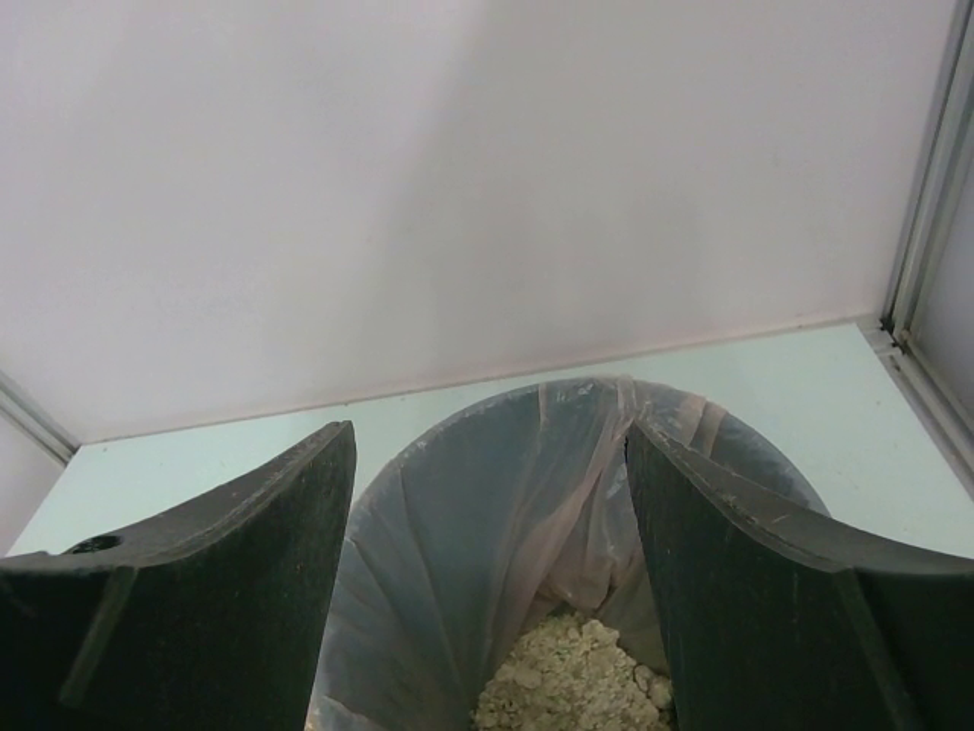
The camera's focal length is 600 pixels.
Work out how far the gripper fingertips are from the bagged bin located at (498, 521). Roughly is fine. Tell me briefly.
Answer: Roughly 24 centimeters.
